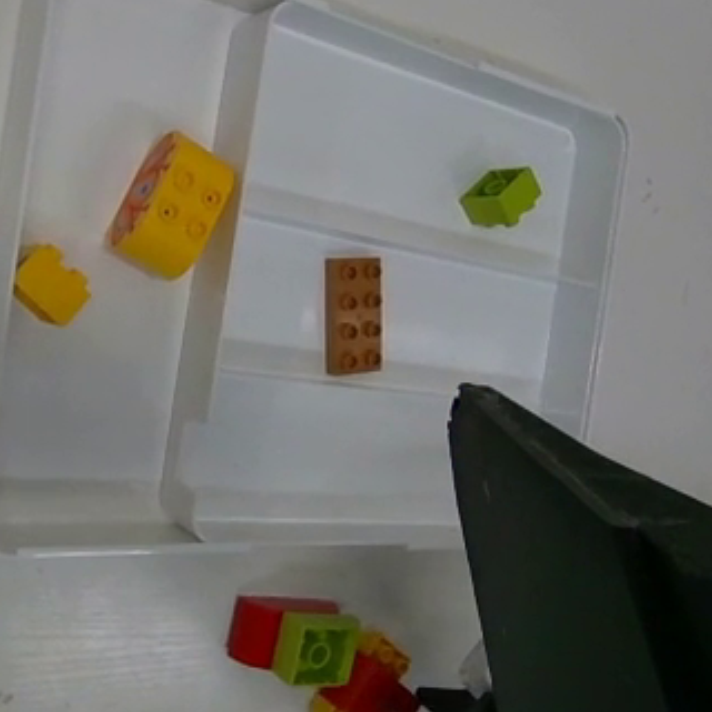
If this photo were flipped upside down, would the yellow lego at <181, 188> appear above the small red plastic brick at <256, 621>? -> No.
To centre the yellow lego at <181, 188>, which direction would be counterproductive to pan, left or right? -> Right.
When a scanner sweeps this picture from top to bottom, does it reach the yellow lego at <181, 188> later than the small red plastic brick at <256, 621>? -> No.
